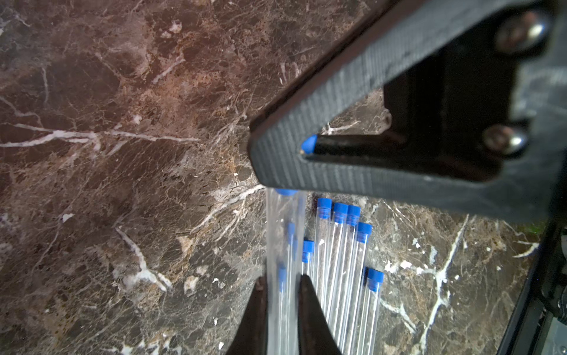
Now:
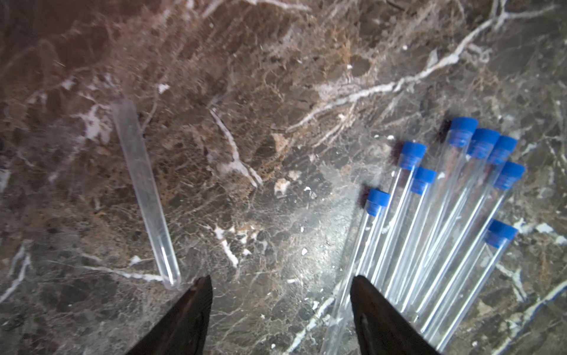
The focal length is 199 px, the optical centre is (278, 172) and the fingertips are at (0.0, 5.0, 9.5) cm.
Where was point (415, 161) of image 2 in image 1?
[294, 237]
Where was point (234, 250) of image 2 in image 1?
out of view
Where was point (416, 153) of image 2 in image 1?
[291, 232]
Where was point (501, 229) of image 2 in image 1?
[374, 275]
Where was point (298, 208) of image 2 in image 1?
[209, 301]
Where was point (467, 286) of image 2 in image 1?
[368, 333]
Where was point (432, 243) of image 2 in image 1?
[329, 301]
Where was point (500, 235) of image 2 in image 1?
[374, 280]
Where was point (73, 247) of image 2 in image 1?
out of view
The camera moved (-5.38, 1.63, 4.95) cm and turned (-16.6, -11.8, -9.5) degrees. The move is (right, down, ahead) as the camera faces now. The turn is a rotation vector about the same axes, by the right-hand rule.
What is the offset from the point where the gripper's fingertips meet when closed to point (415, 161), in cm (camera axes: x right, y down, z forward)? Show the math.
In image 1: (294, 237)
Lens distortion: small
Without the rotation = (294, 237) rotated by (16.6, 11.8, 9.5) degrees = (328, 183)
Shift in x = 328 - 415 = -87 px
Pixels from centre = 328 - 278 = 50 px
Depth = (focal length * move right - pixels from centre * move ahead) / shift = (199 * (-5.38) - 50 * 4.95) / (-87) = (-1070.62 - 247.5) / (-87) = -1318.12 / (-87) = 15.2 cm
Right of the camera = (x - centre x) * depth / focal length = (415 - 278) * 15.2 / 199 = 10.5 cm
Down from the camera = (y - centre y) * depth / focal length = (161 - 172) * 15.2 / 199 = -0.8 cm
From the fingertips = (right, down, depth) - fingertips = (10.5, -0.8, 15.2) - (0.0, 5.0, 9.5) = (10.5, -5.8, 5.7) cm
Would the fingertips close on that exact spot? no
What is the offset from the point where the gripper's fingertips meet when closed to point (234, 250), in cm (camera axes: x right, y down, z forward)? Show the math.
In image 1: out of view, so can't triangulate
Depth by eye ~ 17.7 cm
Right of the camera ~ -4.0 cm
Down from the camera ~ 6.5 cm
From the fingertips = (right, down, depth) - fingertips = (-4.0, 6.5, 17.7) - (0.0, 5.0, 9.5) = (-4.0, 1.5, 8.2) cm
Would the fingertips close on that exact spot? no
